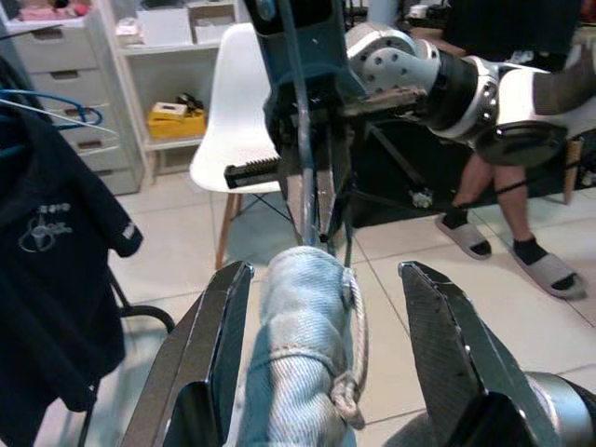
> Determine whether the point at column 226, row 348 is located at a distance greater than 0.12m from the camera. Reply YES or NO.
NO
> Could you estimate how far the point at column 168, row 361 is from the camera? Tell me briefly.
Looks like 0.069m.
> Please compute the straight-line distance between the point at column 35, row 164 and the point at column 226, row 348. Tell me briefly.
About 0.691m apart.
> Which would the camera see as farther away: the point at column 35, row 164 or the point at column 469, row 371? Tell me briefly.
Farther: the point at column 35, row 164
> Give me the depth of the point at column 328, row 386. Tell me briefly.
Close to 0.099m.
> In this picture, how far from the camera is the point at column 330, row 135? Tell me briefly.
It's 0.194m away.
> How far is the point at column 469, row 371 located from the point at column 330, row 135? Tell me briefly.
It comes to 0.145m.
